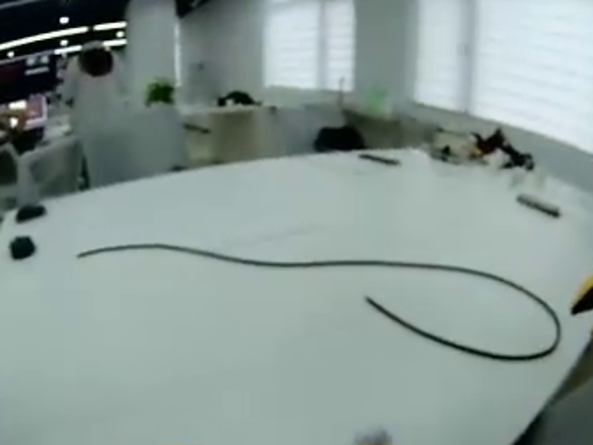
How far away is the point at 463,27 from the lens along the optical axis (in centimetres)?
228.9

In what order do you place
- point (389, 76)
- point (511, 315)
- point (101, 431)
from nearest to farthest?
point (101, 431) < point (511, 315) < point (389, 76)

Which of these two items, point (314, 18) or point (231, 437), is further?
point (314, 18)

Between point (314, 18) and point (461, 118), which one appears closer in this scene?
point (461, 118)

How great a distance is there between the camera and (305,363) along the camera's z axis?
412 mm

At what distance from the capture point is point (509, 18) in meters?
1.995

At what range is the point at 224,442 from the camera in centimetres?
30.2

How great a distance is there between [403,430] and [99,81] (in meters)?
2.769

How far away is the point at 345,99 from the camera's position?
3381 mm

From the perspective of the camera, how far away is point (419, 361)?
0.418 metres

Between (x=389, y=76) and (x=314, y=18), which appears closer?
(x=389, y=76)

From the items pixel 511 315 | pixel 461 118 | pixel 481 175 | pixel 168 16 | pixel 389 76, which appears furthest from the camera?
pixel 168 16

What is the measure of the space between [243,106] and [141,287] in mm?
3060

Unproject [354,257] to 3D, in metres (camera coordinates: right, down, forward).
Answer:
(0.105, 0.062, 0.667)

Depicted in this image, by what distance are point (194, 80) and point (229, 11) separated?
1407 mm

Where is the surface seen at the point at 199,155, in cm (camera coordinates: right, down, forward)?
(-120.1, -86.9, 455.4)

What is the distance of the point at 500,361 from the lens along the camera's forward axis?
1.366 feet

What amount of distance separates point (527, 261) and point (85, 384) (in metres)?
0.831

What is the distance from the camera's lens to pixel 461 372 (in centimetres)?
40.1

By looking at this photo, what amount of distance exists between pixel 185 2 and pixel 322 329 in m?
6.148

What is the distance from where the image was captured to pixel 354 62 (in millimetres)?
3207

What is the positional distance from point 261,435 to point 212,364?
117mm

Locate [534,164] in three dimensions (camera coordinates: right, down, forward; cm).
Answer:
(117.7, -33.6, 157.3)
